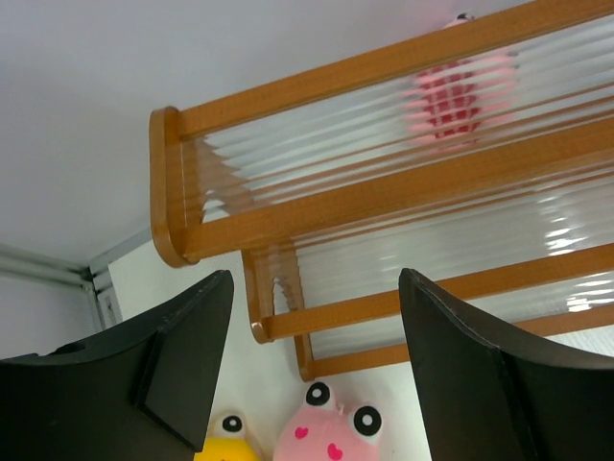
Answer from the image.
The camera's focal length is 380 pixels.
Length of the straight line joining the spot at pixel column 533, row 302 and the shelf @ column 384, row 192 (millimeters)? A rough figure will do. Number only.
Answer: 324
What's the as-the-crow-flies distance from the spot at pixel column 498, row 48 to the spot at pixel column 446, row 31 (millimeters)? A rough figure will do. Number only.
Answer: 33
What's the depth to the spot at pixel column 563, row 270 (millimeters)? A rough figure will do. Number only.
Answer: 293
